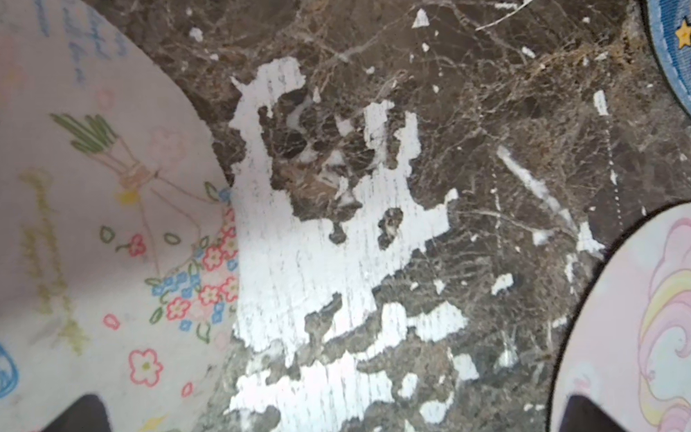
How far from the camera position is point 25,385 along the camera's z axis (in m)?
0.132

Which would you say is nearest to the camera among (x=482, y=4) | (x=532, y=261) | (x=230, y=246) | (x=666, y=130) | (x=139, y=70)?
(x=139, y=70)

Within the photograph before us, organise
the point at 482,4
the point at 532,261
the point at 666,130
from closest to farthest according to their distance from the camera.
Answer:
the point at 482,4 < the point at 532,261 < the point at 666,130

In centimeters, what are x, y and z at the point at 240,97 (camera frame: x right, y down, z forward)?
(-3.3, -3.5, 14.3)

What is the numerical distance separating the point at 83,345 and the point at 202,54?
86 millimetres

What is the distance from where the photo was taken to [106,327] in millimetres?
138

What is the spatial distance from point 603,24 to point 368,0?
0.372ft

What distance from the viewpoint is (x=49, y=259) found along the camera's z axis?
0.128 meters

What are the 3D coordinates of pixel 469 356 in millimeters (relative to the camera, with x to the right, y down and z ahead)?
(49, 51, 196)

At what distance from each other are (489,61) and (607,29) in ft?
0.216

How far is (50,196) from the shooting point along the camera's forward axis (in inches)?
4.94

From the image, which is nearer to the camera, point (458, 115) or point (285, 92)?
point (285, 92)

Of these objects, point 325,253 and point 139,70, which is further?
point 325,253

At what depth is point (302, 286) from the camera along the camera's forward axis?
16.2 cm

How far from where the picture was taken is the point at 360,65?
6.13 inches

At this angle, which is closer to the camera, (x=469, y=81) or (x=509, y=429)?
(x=469, y=81)

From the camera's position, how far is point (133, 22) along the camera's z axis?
0.127 meters

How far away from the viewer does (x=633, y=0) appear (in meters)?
0.201

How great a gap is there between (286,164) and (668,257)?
196mm

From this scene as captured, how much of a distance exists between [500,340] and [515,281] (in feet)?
0.078

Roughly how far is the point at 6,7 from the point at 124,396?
4.18 inches

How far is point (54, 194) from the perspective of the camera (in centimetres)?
12.6

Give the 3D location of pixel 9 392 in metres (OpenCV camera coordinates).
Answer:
(-0.091, 0.044, 0.131)
